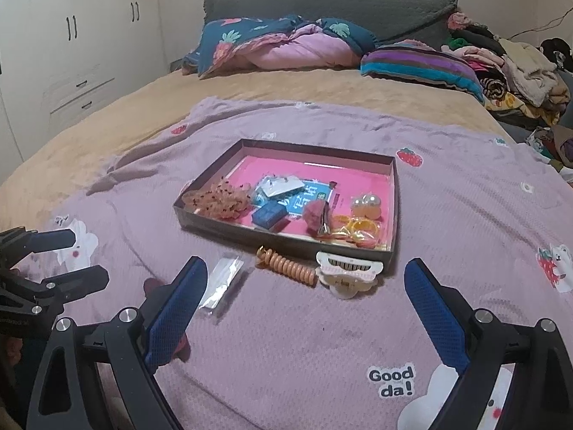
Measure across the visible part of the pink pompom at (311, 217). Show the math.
Actual size: about 4.0 cm
Endpoints: (309, 230), (315, 199)
Apparent size = sqrt((315 - 309)^2 + (230 - 199)^2) = 32 px
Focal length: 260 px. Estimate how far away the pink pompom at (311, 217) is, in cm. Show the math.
Depth = focal length * actual size / apparent size = 260 * 4.0 / 32 = 32.5 cm
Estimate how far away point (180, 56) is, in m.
2.364
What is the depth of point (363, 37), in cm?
118.9
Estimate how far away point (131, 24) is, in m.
1.777
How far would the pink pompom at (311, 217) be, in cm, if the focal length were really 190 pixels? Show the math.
Depth = focal length * actual size / apparent size = 190 * 4.0 / 32 = 23.8 cm
